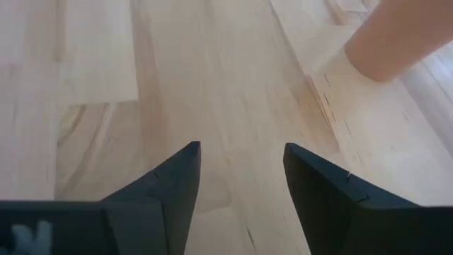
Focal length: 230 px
- Robot, how far forward along the approach axis is the cup seen at <396, 35> from your fingertips? Roughly is fine.
- 0.11 m
- sideways and vertical correction to aim the gripper at the cup seen at <396, 35>? Roughly is fine.
- Right: 0.13 m / up: 0.06 m
